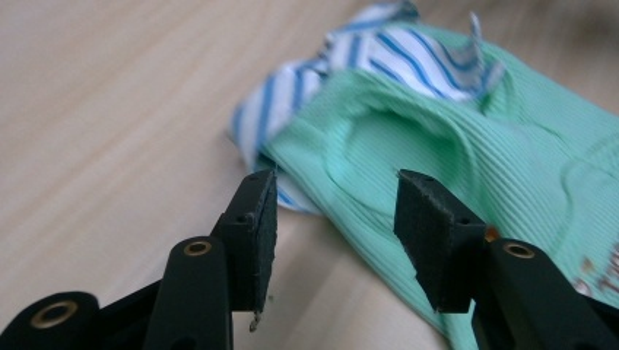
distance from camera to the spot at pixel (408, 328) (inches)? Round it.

5

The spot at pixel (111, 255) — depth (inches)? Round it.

5

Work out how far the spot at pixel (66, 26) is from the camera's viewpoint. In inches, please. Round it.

7

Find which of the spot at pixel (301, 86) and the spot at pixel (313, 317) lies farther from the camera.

spot at pixel (301, 86)

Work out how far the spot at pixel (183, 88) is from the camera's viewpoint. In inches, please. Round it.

7

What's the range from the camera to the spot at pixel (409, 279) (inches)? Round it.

5

